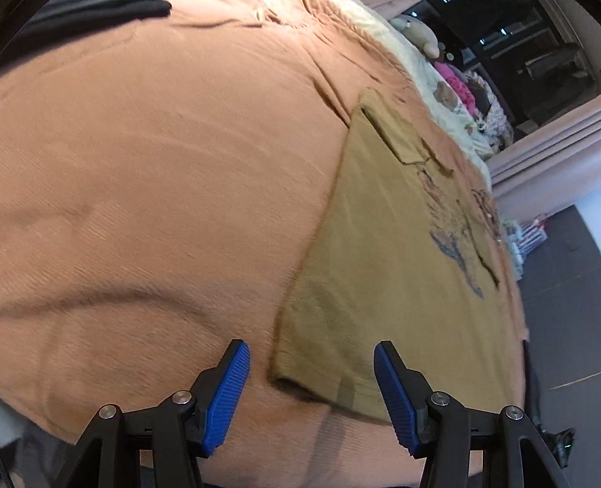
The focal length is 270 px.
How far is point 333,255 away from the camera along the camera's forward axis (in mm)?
182

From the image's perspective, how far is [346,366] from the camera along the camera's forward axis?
143 millimetres

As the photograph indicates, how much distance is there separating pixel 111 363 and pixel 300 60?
1.449 feet

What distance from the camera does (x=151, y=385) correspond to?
86 mm

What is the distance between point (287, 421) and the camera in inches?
4.29

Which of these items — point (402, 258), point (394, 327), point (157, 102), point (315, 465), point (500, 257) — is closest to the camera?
point (315, 465)

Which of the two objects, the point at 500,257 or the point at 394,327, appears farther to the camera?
the point at 500,257

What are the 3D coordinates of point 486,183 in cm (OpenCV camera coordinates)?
(82.5, -29.9, 97.7)

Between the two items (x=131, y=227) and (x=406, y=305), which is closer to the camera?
(x=131, y=227)

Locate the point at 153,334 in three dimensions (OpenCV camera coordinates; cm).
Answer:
(-6.3, 3.7, 9.7)

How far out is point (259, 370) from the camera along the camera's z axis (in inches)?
4.64

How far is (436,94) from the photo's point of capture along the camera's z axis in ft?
4.26

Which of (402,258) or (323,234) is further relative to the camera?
(402,258)

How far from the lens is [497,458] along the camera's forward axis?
4.1 centimetres

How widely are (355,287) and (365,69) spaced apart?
71.2cm

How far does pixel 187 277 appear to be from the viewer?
0.390 ft

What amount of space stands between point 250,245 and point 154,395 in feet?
0.31

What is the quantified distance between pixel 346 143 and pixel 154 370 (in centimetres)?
27.7

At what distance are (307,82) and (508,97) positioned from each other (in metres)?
2.49

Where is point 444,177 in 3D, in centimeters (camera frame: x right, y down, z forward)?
(35.3, -17.2, 58.4)

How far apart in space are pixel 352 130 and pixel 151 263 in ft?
0.92

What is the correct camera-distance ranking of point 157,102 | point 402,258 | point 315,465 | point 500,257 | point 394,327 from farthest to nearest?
point 500,257, point 402,258, point 394,327, point 157,102, point 315,465

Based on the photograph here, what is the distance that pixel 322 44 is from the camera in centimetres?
52.9
